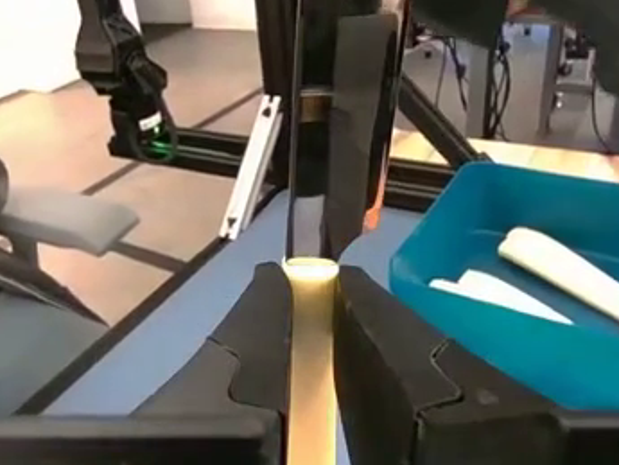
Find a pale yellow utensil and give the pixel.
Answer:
[305,401]

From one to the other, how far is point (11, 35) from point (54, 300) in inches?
132.74

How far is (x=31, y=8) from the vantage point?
10.885ft

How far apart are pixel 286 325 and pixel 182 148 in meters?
0.689

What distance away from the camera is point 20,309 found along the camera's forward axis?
536 mm

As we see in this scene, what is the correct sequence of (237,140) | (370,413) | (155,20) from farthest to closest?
(155,20)
(237,140)
(370,413)

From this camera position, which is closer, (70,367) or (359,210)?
(359,210)

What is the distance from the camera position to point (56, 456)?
0.034 meters

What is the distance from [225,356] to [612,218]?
490 millimetres

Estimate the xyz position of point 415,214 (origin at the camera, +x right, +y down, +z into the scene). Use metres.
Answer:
(0.106, -0.019, 0.610)

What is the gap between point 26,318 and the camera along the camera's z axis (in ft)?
1.726

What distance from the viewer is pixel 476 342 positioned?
0.394m

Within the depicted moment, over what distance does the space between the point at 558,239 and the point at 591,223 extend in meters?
0.029

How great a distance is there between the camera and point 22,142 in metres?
2.727

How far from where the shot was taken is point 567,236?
51.4cm

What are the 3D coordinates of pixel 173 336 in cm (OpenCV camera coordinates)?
(-11.0, 8.3, 46.7)

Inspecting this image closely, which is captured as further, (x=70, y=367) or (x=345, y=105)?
(x=70, y=367)

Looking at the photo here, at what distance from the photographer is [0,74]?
3.326m
